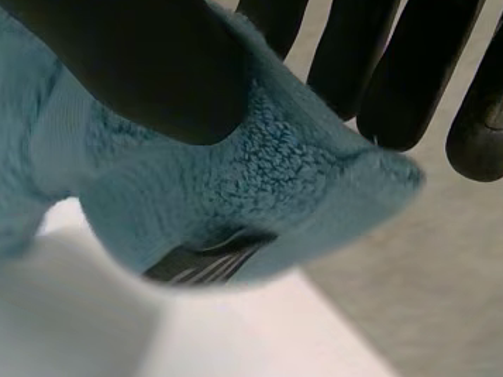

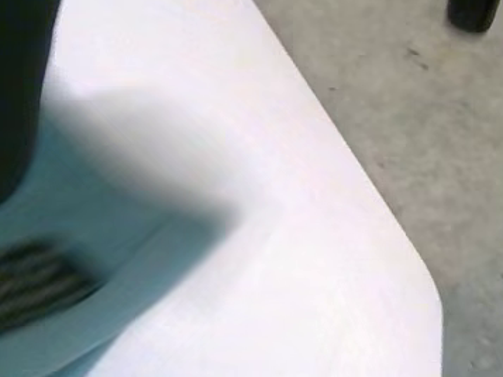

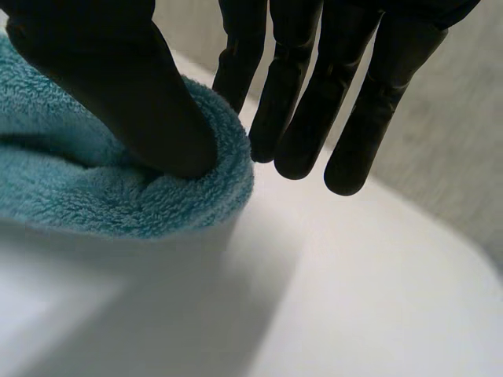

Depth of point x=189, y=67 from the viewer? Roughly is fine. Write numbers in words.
six hundred seventy millimetres
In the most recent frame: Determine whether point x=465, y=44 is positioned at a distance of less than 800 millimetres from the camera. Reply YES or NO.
YES
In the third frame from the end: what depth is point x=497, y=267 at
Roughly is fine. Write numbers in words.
six hundred ninety-two millimetres
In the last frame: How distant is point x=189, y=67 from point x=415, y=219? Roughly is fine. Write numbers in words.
five hundred forty-nine millimetres
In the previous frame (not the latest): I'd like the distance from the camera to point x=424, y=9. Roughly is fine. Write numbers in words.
five hundred seventeen millimetres
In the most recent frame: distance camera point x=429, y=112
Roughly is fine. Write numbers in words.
five hundred seventy-one millimetres
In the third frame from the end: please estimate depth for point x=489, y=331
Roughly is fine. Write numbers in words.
seven hundred fifteen millimetres
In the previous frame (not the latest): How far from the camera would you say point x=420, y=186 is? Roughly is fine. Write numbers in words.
five hundred seventy-seven millimetres
